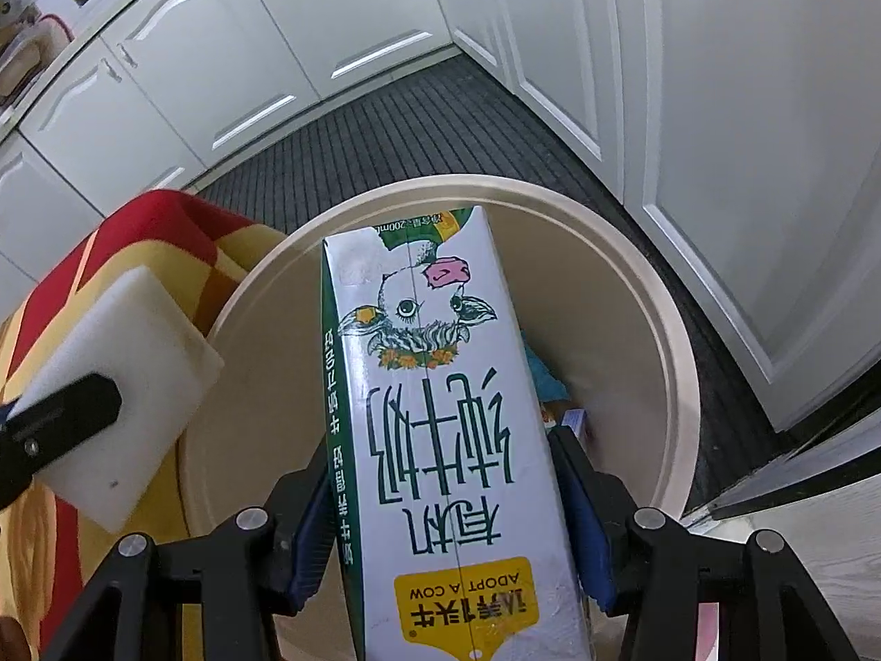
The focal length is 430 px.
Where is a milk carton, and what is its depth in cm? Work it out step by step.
Pixel: (439, 426)
Opposite edges: (329, 476), (547, 435)
Apparent size = sqrt((547 - 329)**2 + (476 - 435)**2) = 222 px
True size ~ 4.7 cm
Depth = focal length * true size / apparent size = 430 * 4.7 / 222 = 9.1 cm
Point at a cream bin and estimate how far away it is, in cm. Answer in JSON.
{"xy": [623, 298], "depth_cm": 19.2}
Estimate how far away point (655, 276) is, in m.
0.171
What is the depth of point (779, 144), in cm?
26.1
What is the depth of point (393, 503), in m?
0.082
